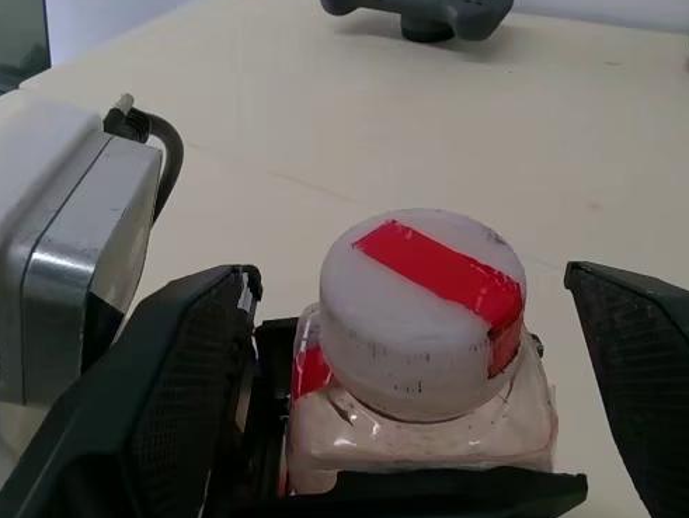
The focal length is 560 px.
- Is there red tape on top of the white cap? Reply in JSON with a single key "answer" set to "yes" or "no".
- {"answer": "yes"}
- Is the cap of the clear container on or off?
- It's on.
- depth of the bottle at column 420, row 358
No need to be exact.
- 8 cm
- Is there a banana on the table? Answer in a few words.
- No, there isn't.
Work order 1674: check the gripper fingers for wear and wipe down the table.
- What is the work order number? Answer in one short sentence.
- The work order number is 1674.
